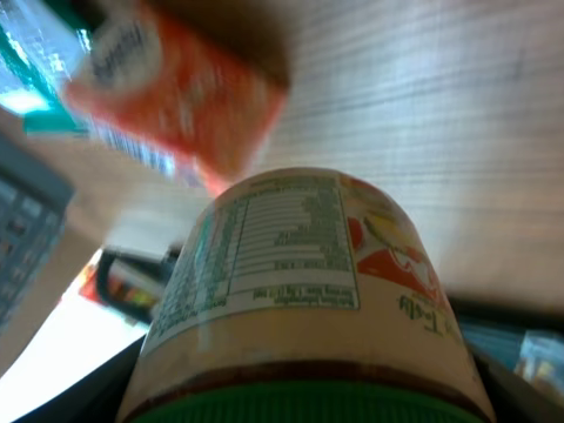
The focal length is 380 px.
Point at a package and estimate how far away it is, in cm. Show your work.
Pixel: (159, 84)
Edge pixels: (93, 45), (261, 144)
Apparent size = sqrt((261 - 93)^2 + (144 - 45)^2) = 195 px
True size ≈ 7.2 cm
Depth = focal length * true size / apparent size = 380 * 7.2 / 195 = 14.0 cm
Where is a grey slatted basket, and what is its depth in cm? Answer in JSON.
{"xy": [1, 197], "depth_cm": 41.7}
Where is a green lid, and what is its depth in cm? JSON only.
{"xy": [276, 401], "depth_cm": 5.3}
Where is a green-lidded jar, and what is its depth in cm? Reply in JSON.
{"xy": [304, 334], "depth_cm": 6.0}
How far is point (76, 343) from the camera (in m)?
2.247
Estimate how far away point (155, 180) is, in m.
0.335
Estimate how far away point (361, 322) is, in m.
0.063
